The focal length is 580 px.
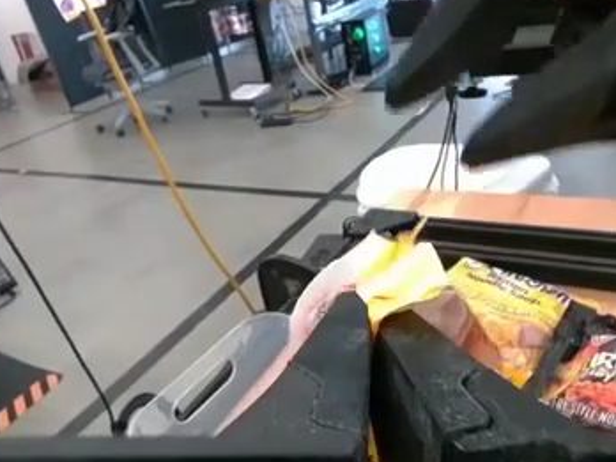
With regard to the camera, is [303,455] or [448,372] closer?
[303,455]

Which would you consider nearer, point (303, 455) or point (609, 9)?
point (303, 455)

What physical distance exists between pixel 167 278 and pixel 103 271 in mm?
355

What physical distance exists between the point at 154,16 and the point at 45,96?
1.996 m

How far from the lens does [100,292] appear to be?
234.1 centimetres

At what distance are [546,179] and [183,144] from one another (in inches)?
121.68

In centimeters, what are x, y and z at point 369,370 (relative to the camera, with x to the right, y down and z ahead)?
(0.8, 1.9, 7.6)

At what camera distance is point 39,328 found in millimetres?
2192

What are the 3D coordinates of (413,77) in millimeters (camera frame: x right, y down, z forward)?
(25, -36, 135)

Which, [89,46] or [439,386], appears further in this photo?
[89,46]

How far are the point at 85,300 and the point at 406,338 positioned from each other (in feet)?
7.952

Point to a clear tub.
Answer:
[204, 385]

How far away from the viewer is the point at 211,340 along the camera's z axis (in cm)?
193.3

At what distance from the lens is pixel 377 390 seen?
8.8 centimetres

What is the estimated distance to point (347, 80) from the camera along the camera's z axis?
4499 mm

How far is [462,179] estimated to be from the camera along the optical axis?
1.135m

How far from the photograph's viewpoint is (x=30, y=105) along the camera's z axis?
561.3 cm

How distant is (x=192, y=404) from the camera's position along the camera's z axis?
383mm
